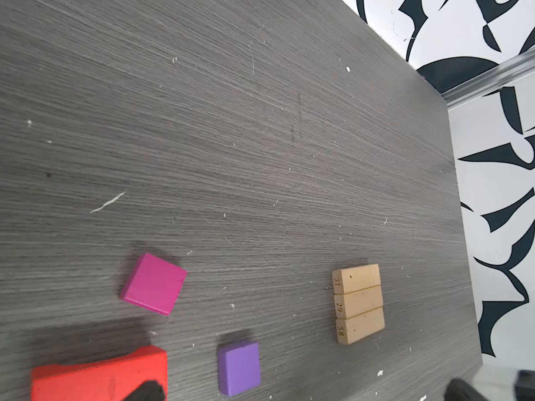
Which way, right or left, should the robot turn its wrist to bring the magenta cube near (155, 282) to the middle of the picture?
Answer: left
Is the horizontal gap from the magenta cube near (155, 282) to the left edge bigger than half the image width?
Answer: no
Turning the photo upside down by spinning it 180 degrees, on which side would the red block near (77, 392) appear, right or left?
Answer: right
